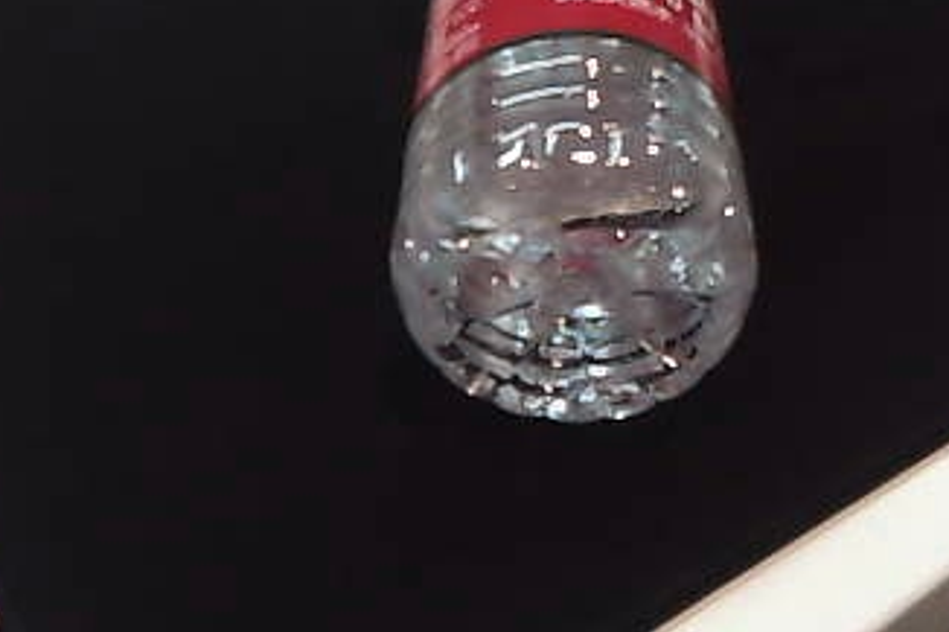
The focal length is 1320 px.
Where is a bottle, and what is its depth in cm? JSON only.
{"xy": [574, 228], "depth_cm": 21.8}
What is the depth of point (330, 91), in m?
0.328
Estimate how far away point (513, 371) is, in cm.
22.9
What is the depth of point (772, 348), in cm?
26.0
